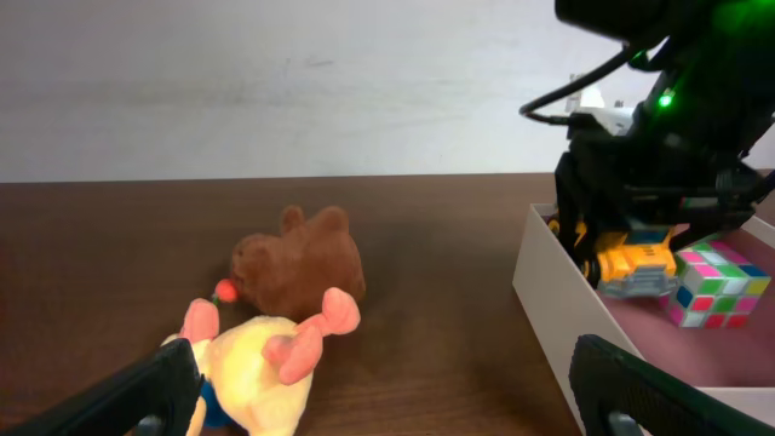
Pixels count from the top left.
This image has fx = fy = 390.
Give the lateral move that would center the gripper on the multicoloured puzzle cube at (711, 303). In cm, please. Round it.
27 centimeters to the right, approximately.

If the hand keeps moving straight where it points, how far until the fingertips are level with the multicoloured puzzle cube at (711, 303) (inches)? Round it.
8 inches forward.

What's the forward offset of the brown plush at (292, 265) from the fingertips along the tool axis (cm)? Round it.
I'd say 20 centimeters.

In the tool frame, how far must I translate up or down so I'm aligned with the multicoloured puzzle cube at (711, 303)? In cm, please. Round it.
The up/down offset of the multicoloured puzzle cube at (711, 303) from the tool axis, in the end effector's frame, is 14 centimeters down.

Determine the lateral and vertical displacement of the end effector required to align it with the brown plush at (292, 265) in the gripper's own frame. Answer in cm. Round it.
Aligning the claw with the brown plush at (292, 265) in gripper coordinates takes 8 centimeters to the left and 10 centimeters down.

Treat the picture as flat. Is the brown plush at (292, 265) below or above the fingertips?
The brown plush at (292, 265) appears above the fingertips in the picture.

